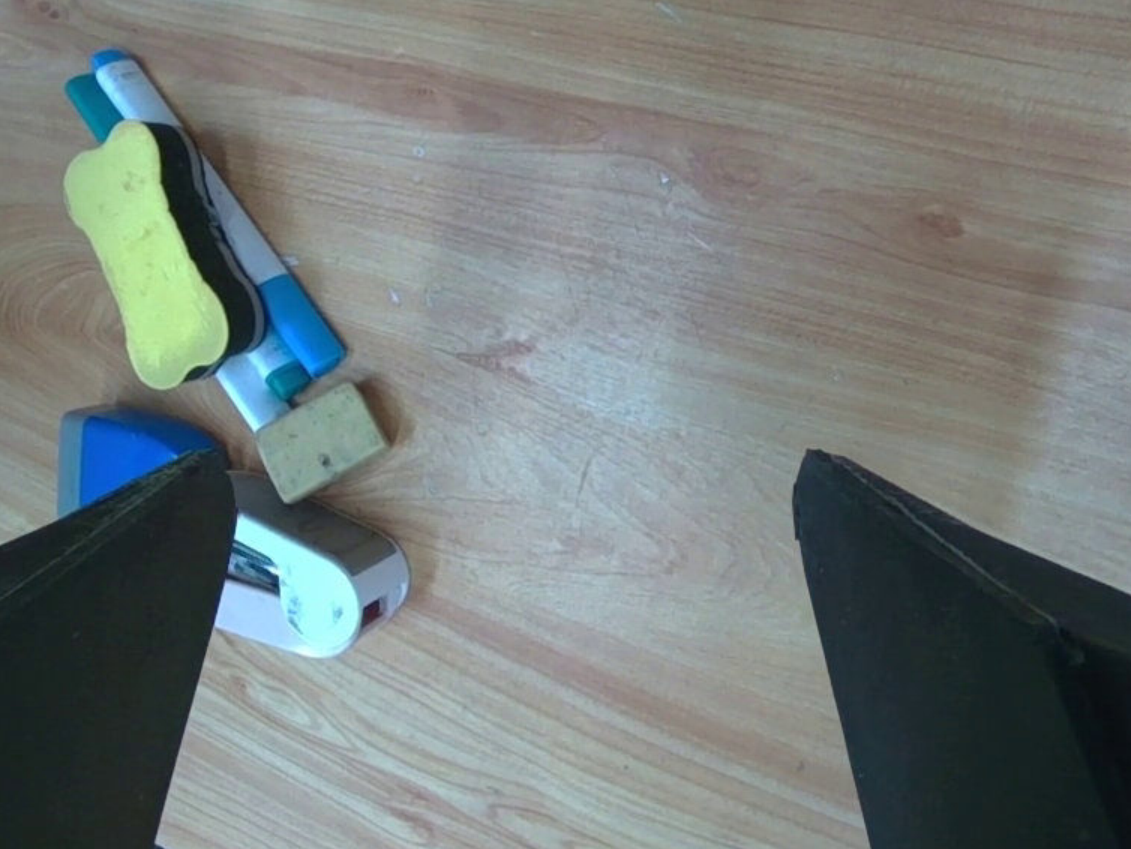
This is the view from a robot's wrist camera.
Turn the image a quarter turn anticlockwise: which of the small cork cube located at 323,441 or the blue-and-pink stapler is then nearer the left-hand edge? the small cork cube
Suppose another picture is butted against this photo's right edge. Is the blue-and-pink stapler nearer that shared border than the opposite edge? no
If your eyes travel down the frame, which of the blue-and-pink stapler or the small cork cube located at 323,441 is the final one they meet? the blue-and-pink stapler
